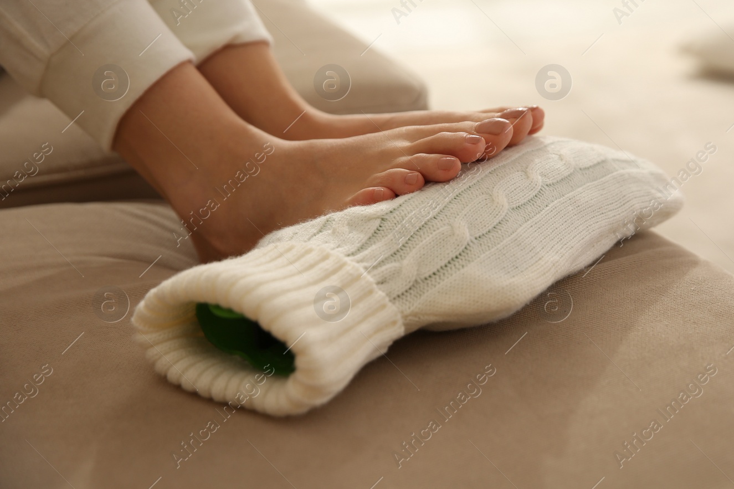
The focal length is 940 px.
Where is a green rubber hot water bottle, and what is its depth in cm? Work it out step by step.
Pixel: (244, 338)
Edge pixels: (196, 309), (294, 369)
Span in the image = √((294 - 196)² + (369 - 309)²) = 115 px
Real span ≈ 5.2 cm
Distance from the camera = focal length × real span / span in the image = 940 × 5.2 / 115 = 42.5 cm
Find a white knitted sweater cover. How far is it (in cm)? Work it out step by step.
Pixel: (403, 269)
Edge pixels: (150, 358), (665, 176)
Span in the image = √((665 - 150)² + (358 - 176)²) = 546 px
Real span ≈ 25.7 cm
Distance from the camera = focal length × real span / span in the image = 940 × 25.7 / 546 = 44.2 cm
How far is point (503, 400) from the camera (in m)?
0.410
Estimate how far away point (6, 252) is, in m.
0.523
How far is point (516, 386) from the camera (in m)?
0.417
